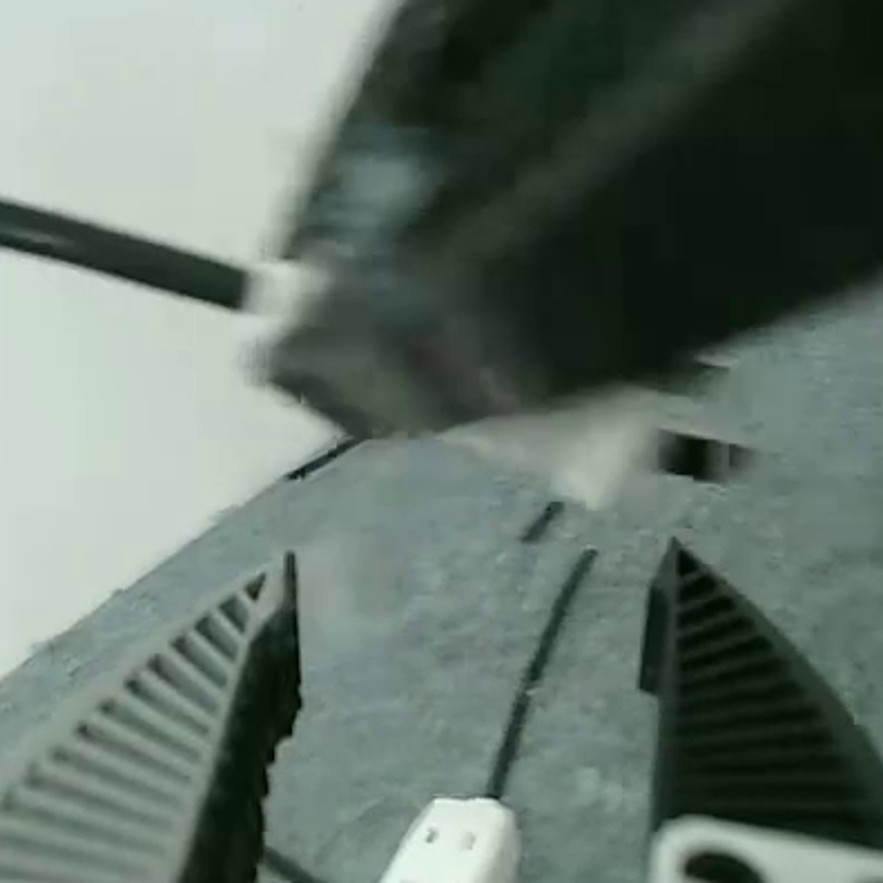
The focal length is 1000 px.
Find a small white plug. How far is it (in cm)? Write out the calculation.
Position in the image: (442, 864)
Edge pixels: (386, 868), (516, 868)
Size in the image = 516 - 386 = 130 px
Actual size: about 4.0 cm
Depth = focal length * actual size / size in the image = 1000 * 4.0 / 130 = 30.8 cm
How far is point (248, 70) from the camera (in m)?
0.49
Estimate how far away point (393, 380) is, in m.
0.10
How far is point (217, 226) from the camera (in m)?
0.50
